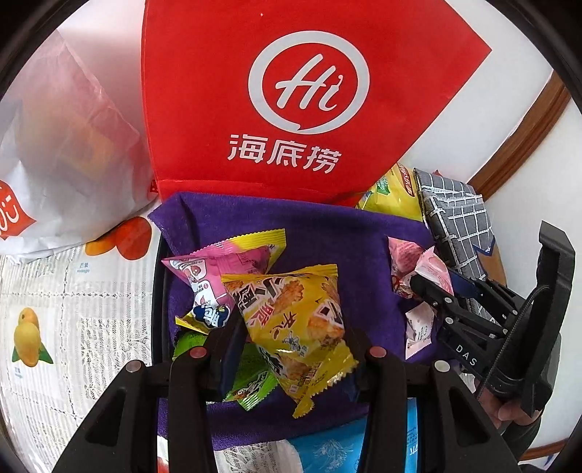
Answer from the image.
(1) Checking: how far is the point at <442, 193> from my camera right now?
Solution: 313 millimetres from the camera.
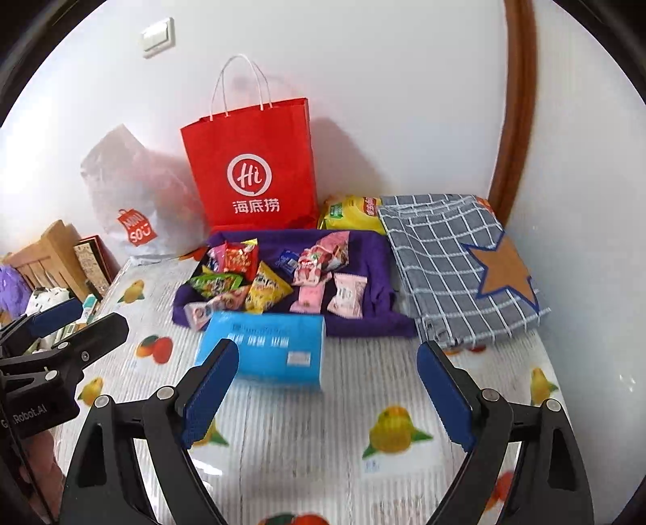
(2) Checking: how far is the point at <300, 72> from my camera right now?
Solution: 366 millimetres from the camera.
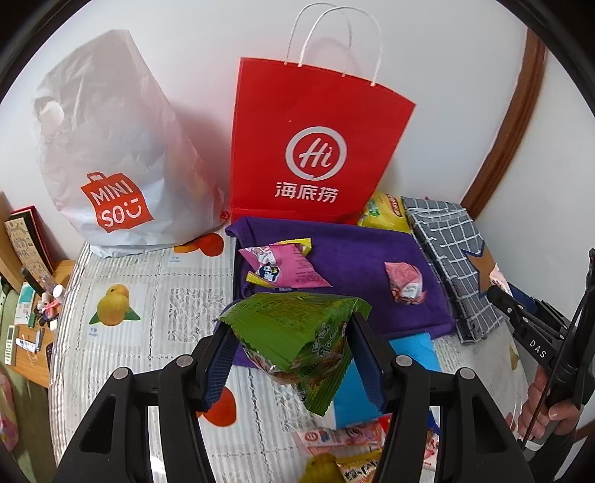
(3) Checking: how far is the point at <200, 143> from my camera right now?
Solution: 340 millimetres from the camera.
